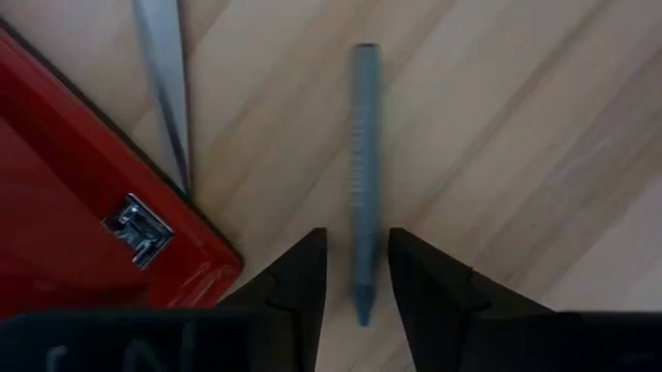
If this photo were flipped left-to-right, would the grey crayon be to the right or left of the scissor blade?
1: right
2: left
2
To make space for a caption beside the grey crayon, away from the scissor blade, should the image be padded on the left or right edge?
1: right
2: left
1
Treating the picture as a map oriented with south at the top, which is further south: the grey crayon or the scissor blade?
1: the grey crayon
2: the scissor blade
2
